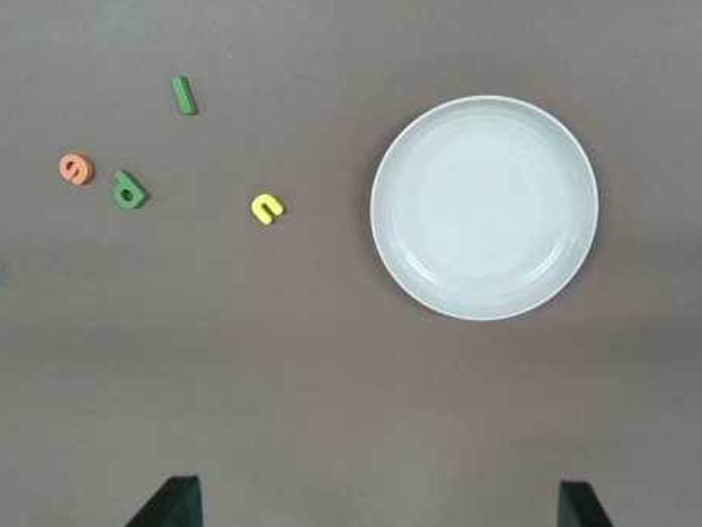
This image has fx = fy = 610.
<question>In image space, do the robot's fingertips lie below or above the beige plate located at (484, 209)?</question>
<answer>below</answer>
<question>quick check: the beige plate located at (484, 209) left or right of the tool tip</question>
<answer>right</answer>
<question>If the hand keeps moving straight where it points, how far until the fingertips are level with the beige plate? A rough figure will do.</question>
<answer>39 centimeters</answer>
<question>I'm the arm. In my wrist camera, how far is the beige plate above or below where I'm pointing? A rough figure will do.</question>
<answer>up 7 centimeters</answer>
